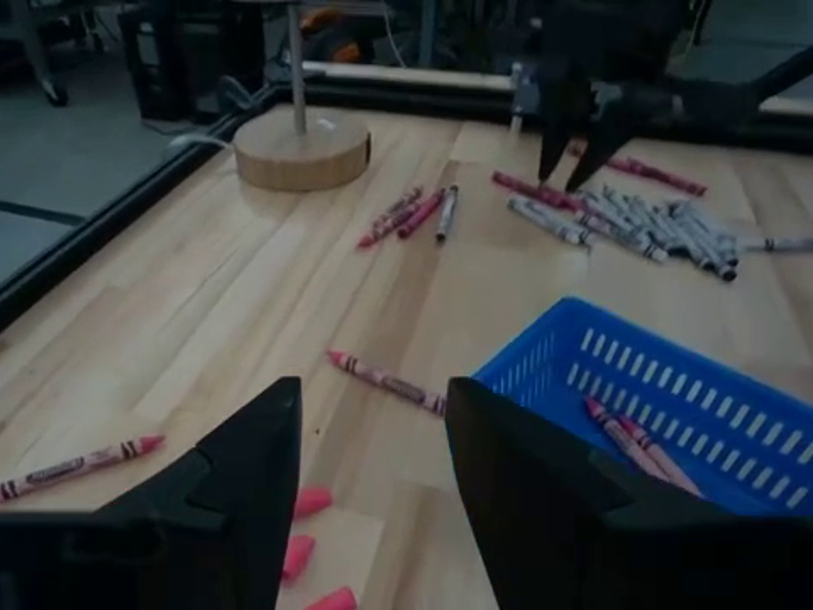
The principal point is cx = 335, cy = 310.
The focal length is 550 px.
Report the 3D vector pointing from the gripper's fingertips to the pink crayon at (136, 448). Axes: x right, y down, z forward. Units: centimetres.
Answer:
(-11.8, 5.6, 18.9)
